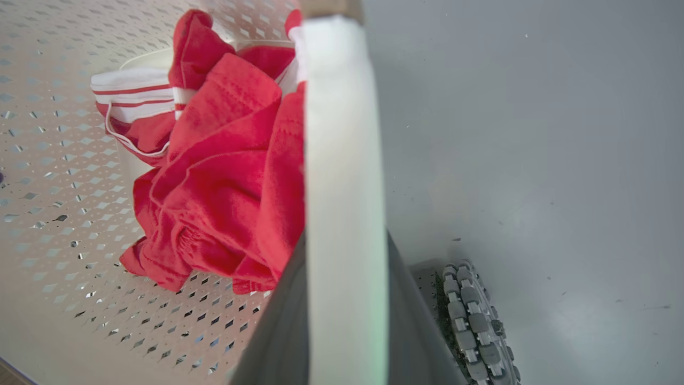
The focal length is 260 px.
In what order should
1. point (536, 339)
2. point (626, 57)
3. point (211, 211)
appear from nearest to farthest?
point (211, 211), point (626, 57), point (536, 339)

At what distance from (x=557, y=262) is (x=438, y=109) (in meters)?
0.203

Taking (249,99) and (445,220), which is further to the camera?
(445,220)

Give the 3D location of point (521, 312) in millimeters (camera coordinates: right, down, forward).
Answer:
(207, 140, 294)

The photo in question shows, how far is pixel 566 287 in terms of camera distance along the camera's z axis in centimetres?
27.3

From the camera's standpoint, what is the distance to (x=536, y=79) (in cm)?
23.6

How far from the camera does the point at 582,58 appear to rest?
0.221 m

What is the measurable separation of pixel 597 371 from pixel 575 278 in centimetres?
12.6

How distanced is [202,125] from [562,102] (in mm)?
299

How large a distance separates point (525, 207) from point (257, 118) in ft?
0.880

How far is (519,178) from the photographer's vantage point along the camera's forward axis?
26.0 centimetres

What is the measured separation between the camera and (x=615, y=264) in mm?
253

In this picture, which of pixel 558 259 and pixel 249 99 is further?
pixel 558 259

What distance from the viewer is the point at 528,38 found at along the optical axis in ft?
0.751

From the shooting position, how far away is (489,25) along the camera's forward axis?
0.235 meters

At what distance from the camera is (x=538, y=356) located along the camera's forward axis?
0.300 metres

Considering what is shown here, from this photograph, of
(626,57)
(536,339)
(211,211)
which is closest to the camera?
(211,211)

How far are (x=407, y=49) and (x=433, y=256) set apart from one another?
0.224 metres

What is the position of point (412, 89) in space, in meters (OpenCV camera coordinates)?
(0.073, -0.102, 0.266)

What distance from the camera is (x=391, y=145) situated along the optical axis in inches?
11.25

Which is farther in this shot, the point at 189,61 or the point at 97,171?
the point at 97,171

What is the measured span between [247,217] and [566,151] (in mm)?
286

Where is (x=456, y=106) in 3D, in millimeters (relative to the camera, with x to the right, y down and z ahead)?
(115, -83, 260)
